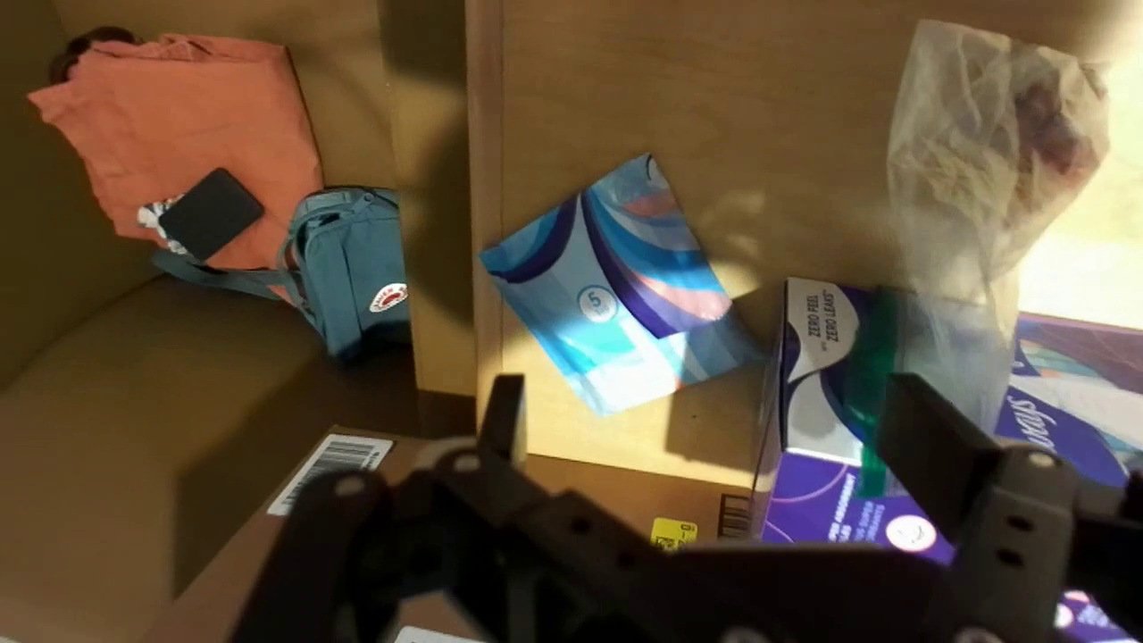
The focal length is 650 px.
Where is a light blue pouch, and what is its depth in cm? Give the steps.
Location: (601, 273)
Edges: (563, 202), (669, 393)
Span in pixels = sqrt((669 - 563)^2 + (393 - 202)^2) = 218 px
True span: about 12.8 cm
Distance from the camera = focal length * true span / span in pixels = 650 * 12.8 / 218 = 38.2 cm
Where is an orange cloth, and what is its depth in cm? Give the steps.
Location: (172, 108)
Edges: (86, 164), (312, 141)
Span in pixels = sqrt((312 - 86)^2 + (164 - 141)^2) = 227 px
True span: about 25.4 cm
Distance from the camera = focal length * true span / span in pixels = 650 * 25.4 / 227 = 72.7 cm
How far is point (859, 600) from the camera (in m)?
0.09
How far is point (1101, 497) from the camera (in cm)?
11.3
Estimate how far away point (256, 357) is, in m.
0.80
